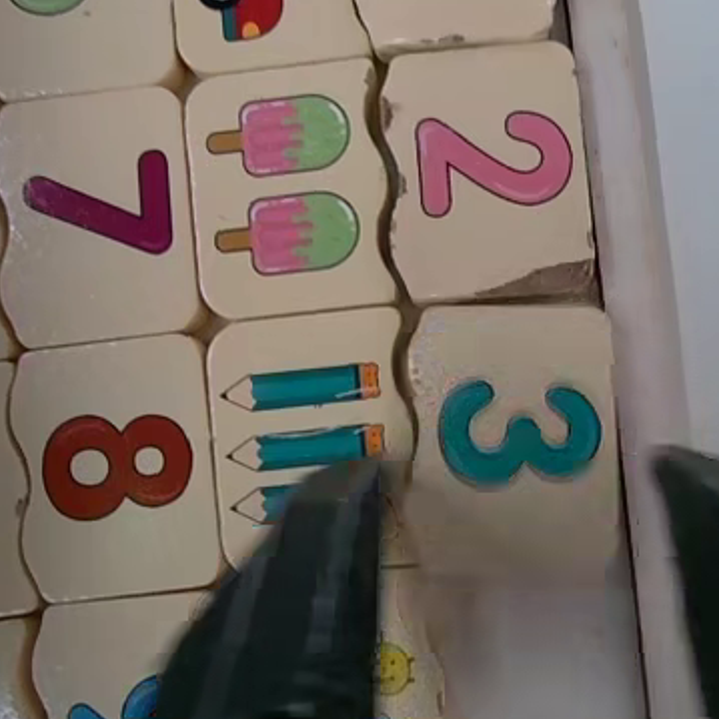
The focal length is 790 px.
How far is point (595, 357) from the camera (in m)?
0.109
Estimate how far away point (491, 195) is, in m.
0.111
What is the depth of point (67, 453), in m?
0.111
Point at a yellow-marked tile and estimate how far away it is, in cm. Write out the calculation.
Location: (491, 219)
Edges: (475, 48), (496, 298)
Span in the image = sqrt((496 - 475)^2 + (298 - 48)^2) = 251 px
Real span ≈ 3.6 cm
Distance = focal length * real span / span in the image = 790 * 3.6 / 251 = 11.3 cm
